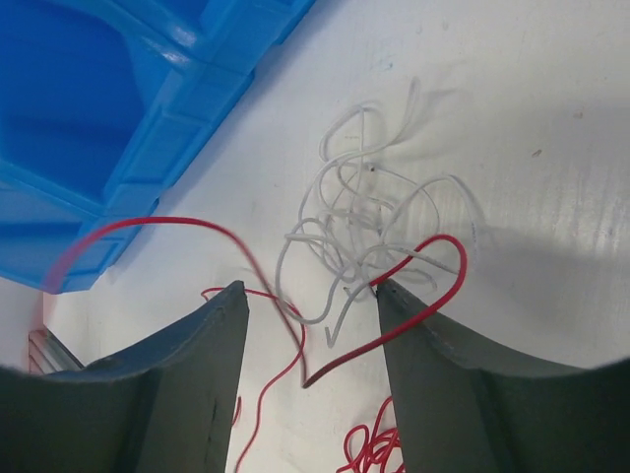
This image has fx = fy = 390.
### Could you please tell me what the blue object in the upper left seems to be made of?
It seems to be made of plastic.

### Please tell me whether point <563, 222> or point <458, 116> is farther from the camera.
Point <458, 116>, it's more distant.

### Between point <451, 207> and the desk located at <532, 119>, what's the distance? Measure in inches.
1.7 in or so.

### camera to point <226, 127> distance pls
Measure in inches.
The camera is 10.4 in from point <226, 127>.

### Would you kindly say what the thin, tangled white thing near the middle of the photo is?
It looks like a tangled bundle of white string or cord.

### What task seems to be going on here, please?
The gripper seems to be picking up or sorting red and white cords on the table.

